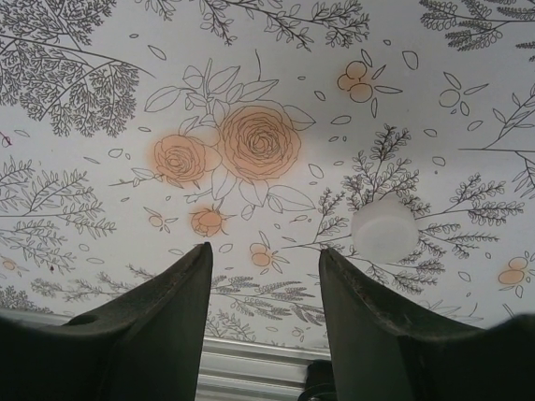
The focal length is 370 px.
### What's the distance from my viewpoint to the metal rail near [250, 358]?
About 26.6 centimetres

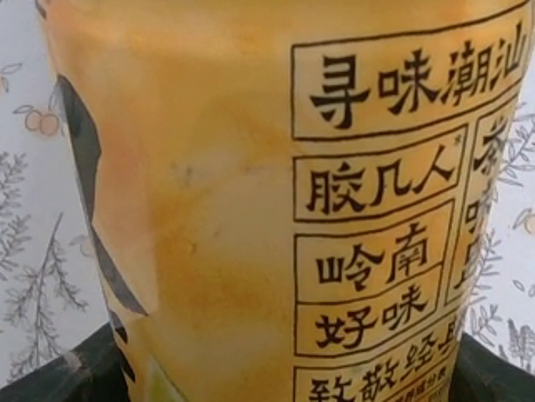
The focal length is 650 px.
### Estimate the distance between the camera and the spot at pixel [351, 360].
About 7.5 centimetres

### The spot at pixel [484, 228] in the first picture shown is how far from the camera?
About 18.6 centimetres

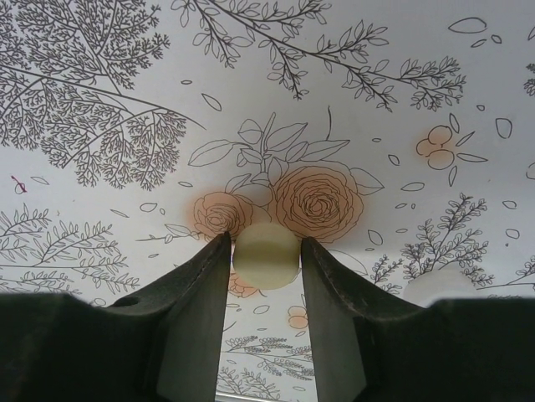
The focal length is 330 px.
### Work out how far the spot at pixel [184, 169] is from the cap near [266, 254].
About 5.0 centimetres

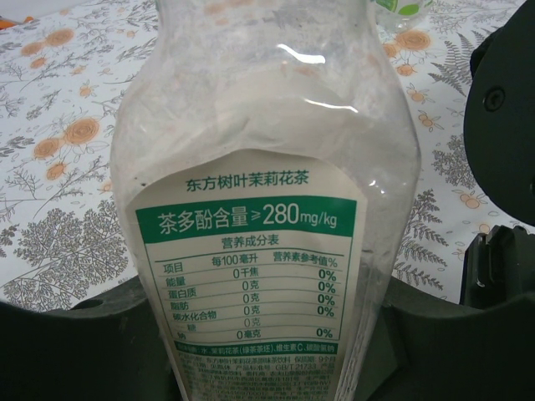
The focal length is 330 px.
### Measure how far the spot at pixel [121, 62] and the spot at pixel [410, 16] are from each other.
About 38.1 centimetres

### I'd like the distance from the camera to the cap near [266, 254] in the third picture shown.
About 14.1 centimetres

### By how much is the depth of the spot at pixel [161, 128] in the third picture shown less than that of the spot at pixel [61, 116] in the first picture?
5.2 centimetres

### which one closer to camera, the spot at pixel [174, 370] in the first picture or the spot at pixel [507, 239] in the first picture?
The spot at pixel [174, 370] in the first picture

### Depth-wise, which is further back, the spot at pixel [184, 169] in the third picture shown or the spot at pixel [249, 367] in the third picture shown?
The spot at pixel [249, 367] in the third picture shown

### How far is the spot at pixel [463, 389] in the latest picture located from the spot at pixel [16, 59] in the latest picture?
About 59.3 centimetres

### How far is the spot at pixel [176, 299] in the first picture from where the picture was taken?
About 9.2 centimetres

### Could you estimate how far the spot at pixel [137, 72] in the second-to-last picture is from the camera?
About 11.8 centimetres

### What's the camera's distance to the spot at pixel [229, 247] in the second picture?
About 6.8 centimetres

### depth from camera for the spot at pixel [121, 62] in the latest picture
About 42.5 centimetres

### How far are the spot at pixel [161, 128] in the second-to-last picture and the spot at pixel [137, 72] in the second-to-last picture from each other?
About 2.2 centimetres

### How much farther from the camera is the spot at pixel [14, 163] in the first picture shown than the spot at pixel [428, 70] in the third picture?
8.8 centimetres

